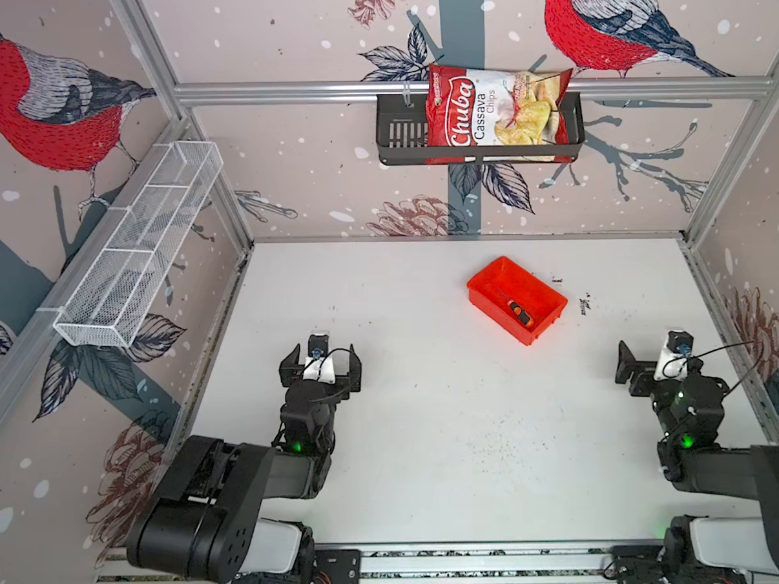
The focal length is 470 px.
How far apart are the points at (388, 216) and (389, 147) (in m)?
0.299
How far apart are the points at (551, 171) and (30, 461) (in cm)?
109.7
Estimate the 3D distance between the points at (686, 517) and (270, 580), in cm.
60.9
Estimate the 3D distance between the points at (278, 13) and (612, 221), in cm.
91.5
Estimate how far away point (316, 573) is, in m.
0.741
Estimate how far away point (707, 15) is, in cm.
86.4
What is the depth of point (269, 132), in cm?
102.8
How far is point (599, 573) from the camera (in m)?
0.758
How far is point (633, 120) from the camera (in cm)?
103.2
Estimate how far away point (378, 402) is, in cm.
95.3
